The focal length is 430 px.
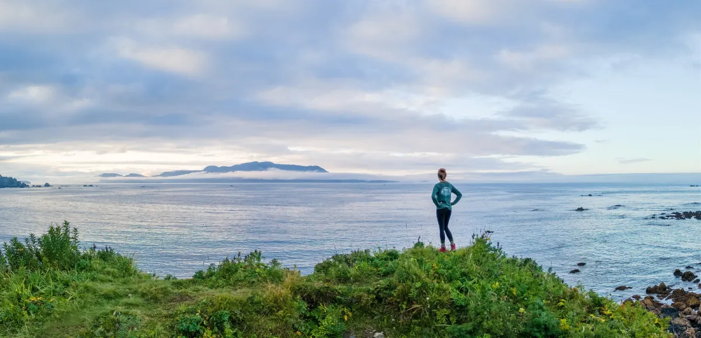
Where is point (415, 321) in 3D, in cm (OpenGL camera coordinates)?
(124, -291, -819)

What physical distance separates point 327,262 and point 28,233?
50.5 m

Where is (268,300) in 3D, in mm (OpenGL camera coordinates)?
(-1610, -2590, -8406)

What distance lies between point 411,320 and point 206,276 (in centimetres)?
545

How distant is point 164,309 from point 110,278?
282 cm

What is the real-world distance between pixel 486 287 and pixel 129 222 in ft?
208

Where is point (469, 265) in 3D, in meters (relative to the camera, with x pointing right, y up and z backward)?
(2.77, -2.25, -9.93)

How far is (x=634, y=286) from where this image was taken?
25000 millimetres

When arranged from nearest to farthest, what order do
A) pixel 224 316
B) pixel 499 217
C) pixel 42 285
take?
pixel 224 316, pixel 42 285, pixel 499 217

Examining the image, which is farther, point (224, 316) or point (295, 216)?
point (295, 216)

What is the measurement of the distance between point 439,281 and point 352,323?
2065 millimetres

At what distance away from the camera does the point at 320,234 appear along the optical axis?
47031mm

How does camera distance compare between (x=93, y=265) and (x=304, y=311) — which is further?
(x=93, y=265)

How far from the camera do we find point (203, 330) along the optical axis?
7559mm

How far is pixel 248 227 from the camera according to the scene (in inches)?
2119

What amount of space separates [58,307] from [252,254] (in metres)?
4.26

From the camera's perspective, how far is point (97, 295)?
30.0 feet

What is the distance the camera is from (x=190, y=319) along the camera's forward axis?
25.1ft

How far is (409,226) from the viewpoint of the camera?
54281mm

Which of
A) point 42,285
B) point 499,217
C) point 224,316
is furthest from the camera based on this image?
point 499,217

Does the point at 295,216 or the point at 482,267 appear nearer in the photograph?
the point at 482,267

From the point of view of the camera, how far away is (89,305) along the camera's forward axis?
870 cm

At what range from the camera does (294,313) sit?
322 inches
